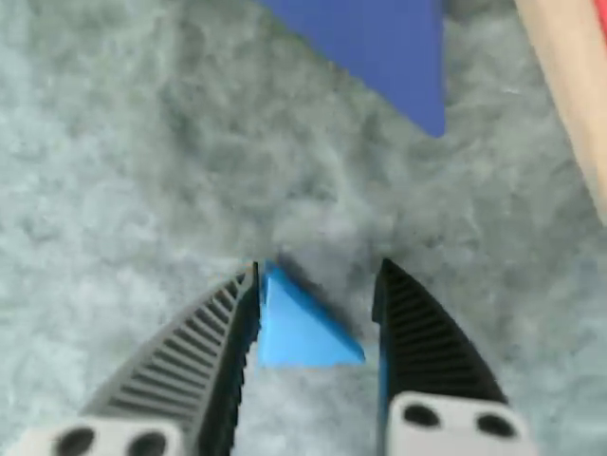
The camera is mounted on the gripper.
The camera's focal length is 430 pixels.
Measured from the camera, the spot at pixel [97, 258] is 11.3 centimeters away.
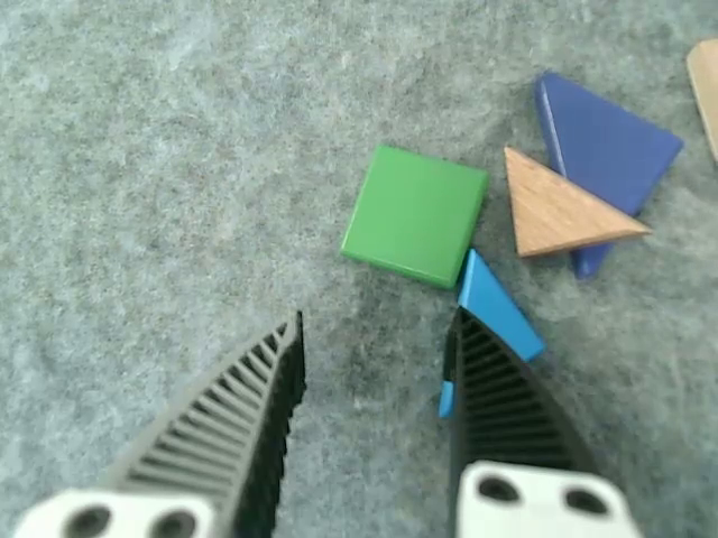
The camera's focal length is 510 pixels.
Measured from the camera, the blue triangle near [498, 319] is 12.7 centimeters away.
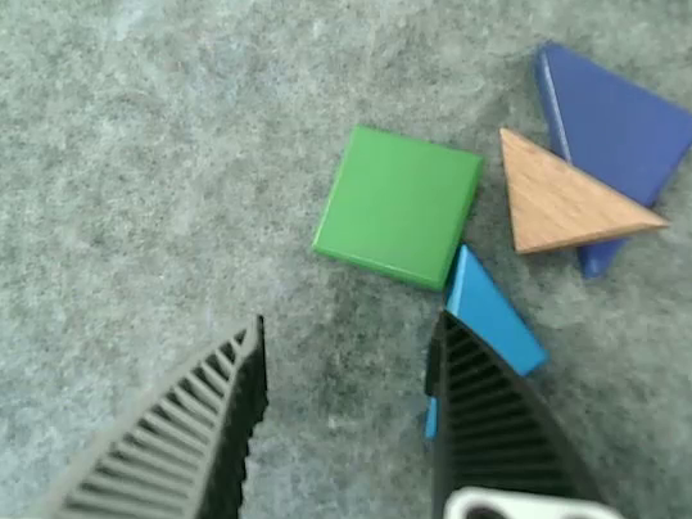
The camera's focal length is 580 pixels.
Measured from the camera, the wooden triangle near [566, 203] is 12.9 centimeters away.
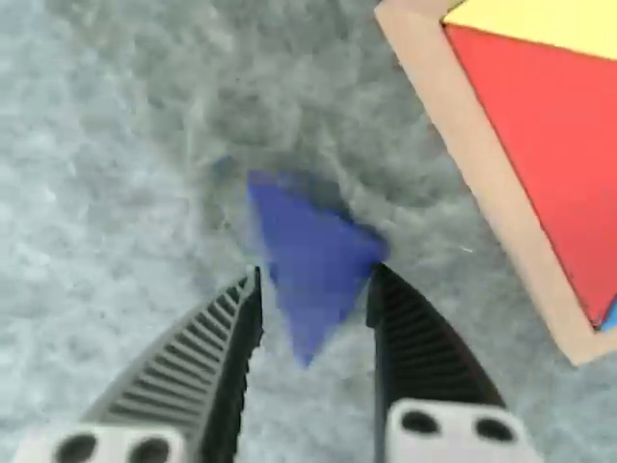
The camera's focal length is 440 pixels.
Measured from the camera, the spot at pixel [599, 126] is 10.0 centimeters away.
